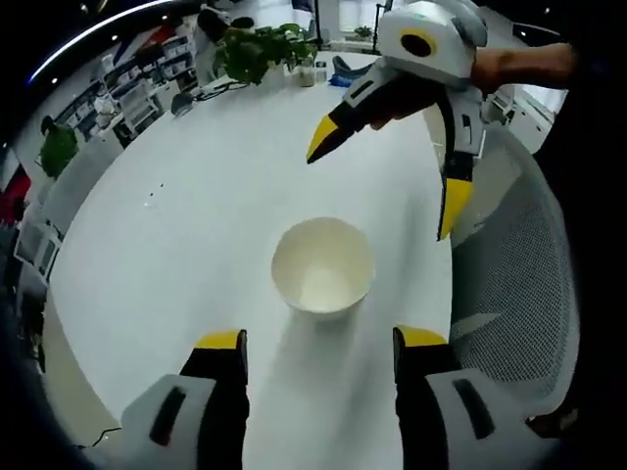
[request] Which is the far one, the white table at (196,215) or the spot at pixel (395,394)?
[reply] the white table at (196,215)
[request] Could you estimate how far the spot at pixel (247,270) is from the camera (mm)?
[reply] 265 mm
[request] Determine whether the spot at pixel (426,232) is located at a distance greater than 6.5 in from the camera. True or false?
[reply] true
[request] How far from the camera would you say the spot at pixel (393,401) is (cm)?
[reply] 16.9 cm
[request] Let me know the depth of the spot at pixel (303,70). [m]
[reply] 0.603 m
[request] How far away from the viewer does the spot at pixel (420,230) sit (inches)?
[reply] 11.3 in
